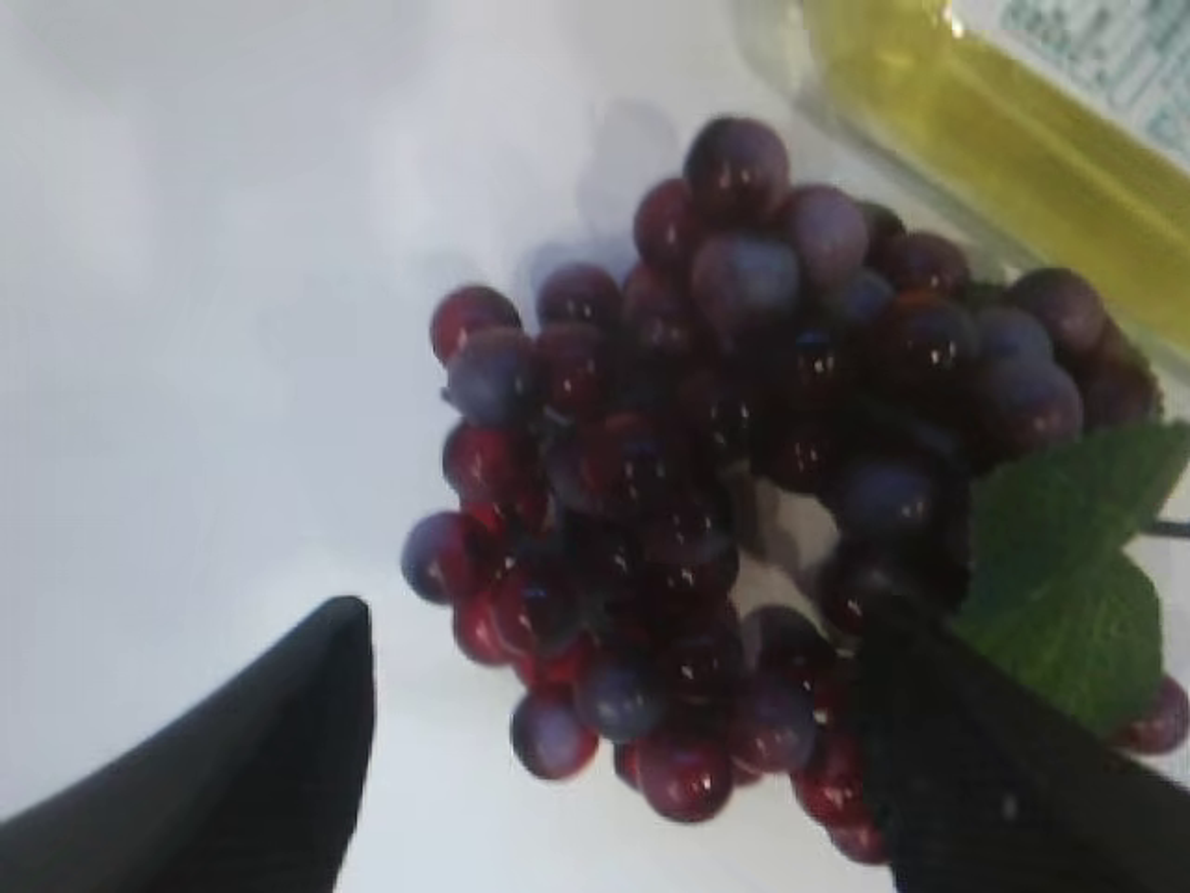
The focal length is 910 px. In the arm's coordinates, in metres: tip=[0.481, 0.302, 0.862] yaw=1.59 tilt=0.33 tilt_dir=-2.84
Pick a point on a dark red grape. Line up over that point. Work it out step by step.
Dark red grape: at (707, 519)
Spot straight below the gripper: (635, 569)
Gap right in the picture ≈ 0.013 m
Gap up in the picture ≈ 0.012 m
Picture right, in the arm's axes = (cos(yaw), sin(yaw)) = (cos(1.59), sin(1.59)) = (-0.019, 1.000)
Picture up, in the arm's axes = (-sin(yaw), cos(yaw)) = (-1.000, -0.019)
Move = gap right * picture right + gap up * picture up = 0.013 * (-0.019, 1.000) + 0.012 * (-1.000, -0.019) = (-0.012, 0.013) m
New position = tip + move = (0.481, 0.302) + (-0.012, 0.013) = (0.469, 0.315) m
Length of the move = sqrt((-0.012)^2 + 0.013^2) = 0.018 m
Lined up to begin with (within 0.02 m)? 0.018 < 0.02, so yes
